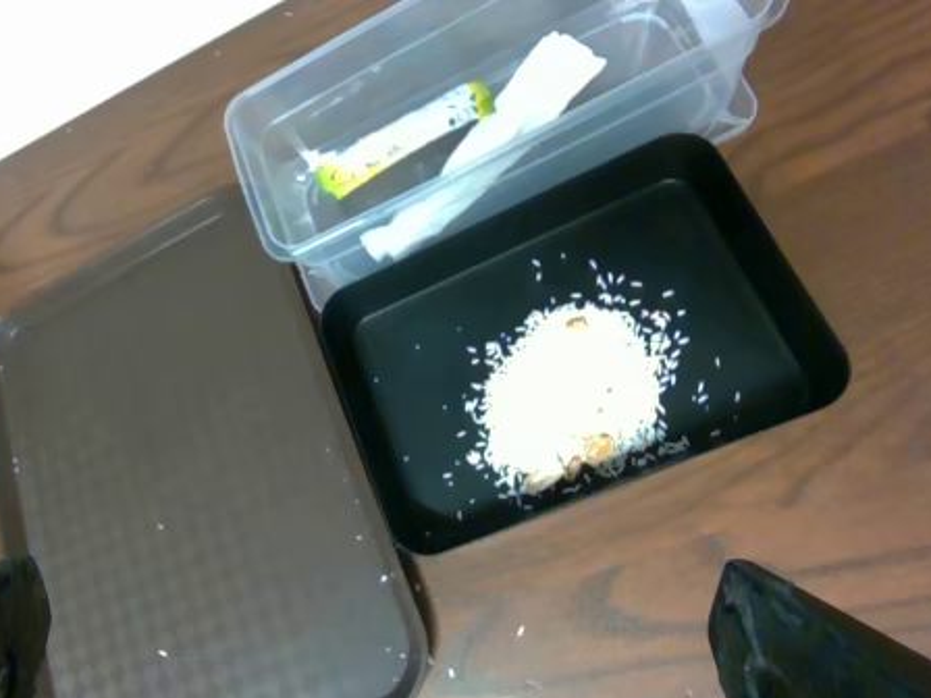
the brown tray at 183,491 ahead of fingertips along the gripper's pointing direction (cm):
34.7
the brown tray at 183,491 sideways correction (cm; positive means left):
14.1
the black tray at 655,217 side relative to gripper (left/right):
right
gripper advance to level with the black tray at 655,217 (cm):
37.3
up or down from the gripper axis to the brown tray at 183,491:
down
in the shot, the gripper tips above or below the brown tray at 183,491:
below
